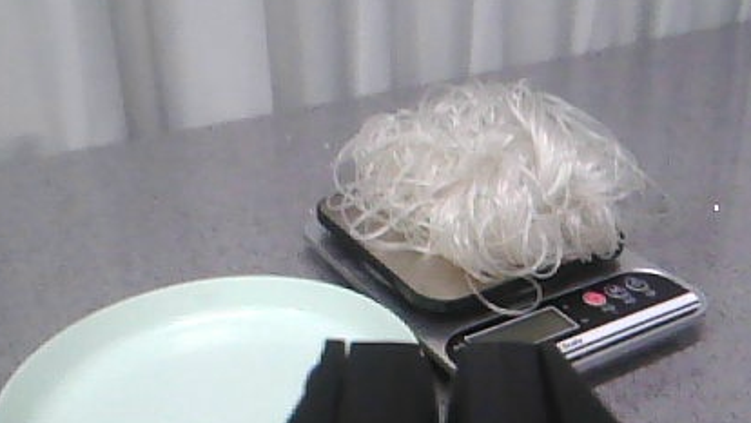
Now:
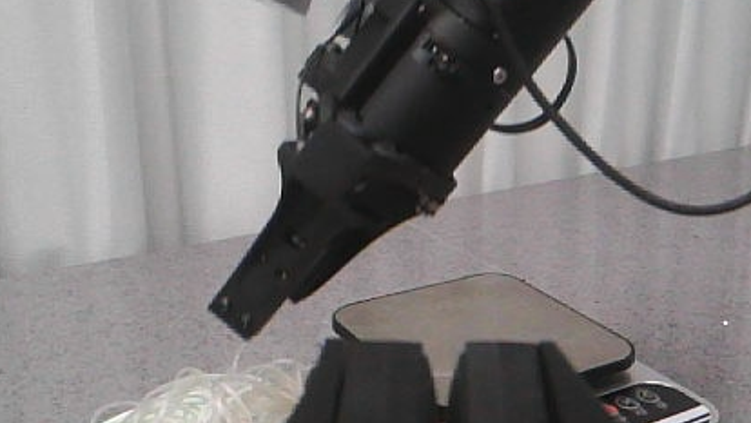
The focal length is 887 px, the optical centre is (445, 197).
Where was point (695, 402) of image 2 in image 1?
[684, 289]
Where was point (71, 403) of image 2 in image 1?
[54, 298]
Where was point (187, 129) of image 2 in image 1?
[161, 10]
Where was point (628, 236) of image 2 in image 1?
[620, 118]
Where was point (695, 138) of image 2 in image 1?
[691, 14]
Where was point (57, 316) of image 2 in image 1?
[36, 208]
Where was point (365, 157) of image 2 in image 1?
moved
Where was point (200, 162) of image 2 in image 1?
[176, 45]
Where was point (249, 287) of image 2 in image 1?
moved
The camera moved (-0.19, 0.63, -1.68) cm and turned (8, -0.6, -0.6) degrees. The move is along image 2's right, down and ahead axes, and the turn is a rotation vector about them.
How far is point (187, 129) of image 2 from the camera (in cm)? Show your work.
In image 1: (161, 10)
Lens distortion: small
With the camera's turn undone = (161, 10) rotated by (-8, 0.6, 0.6) degrees = (178, 134)
Shift in x = 178 - 187 = -9 px, too small to triangulate
Depth: about 76.7 cm
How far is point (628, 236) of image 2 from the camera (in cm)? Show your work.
In image 1: (620, 118)
Lens distortion: small
With the camera's turn undone = (620, 118) rotated by (-8, 0.6, 0.6) degrees = (629, 244)
Shift in y = 244 - 236 = 8 px, too small to triangulate
Depth: about 79.1 cm
